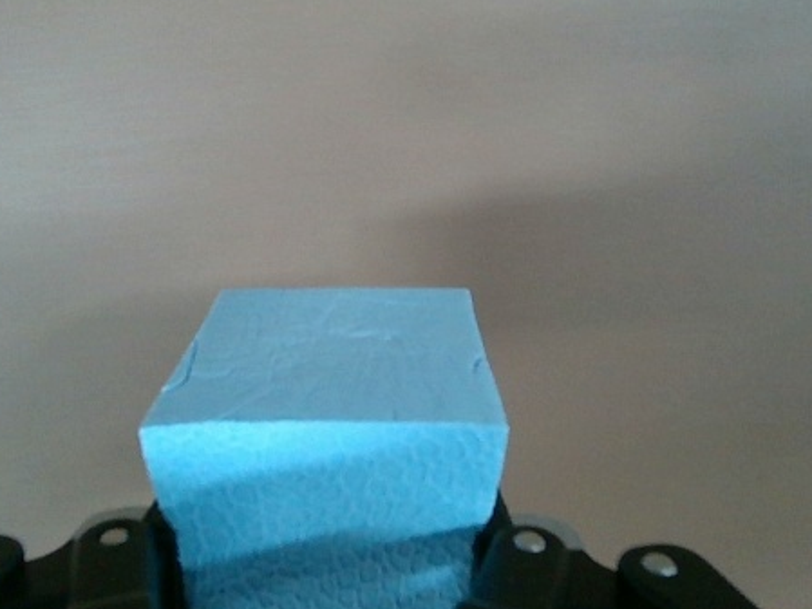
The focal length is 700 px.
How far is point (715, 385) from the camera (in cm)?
28.9
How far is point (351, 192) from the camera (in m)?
0.267
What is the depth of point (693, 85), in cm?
26.3
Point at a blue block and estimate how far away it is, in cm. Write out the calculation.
Position in the image: (324, 438)
Endpoints: (151, 477), (500, 474)
Apparent size = sqrt((500 - 151)^2 + (477 - 474)^2) = 349 px
Actual size ≈ 5.9 cm
Distance from the camera = focal length * actual size / apparent size = 700 * 5.9 / 349 = 11.8 cm
